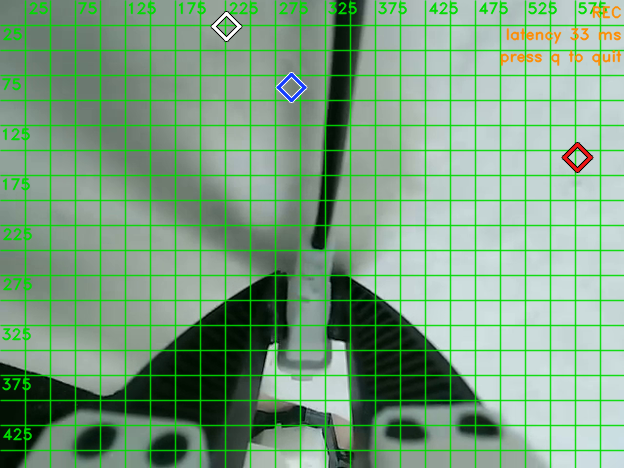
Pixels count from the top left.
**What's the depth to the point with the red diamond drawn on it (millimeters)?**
About 81 mm

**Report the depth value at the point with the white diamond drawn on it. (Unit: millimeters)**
About 73 mm

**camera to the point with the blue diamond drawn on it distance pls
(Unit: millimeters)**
About 80 mm

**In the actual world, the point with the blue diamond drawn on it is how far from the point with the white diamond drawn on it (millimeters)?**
About 14 mm

